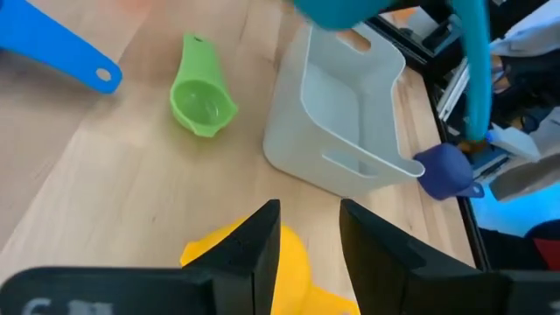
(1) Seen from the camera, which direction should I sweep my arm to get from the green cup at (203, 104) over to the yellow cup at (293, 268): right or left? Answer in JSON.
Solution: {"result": "right"}
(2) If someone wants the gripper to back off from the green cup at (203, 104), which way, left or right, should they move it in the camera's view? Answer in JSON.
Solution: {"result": "right"}
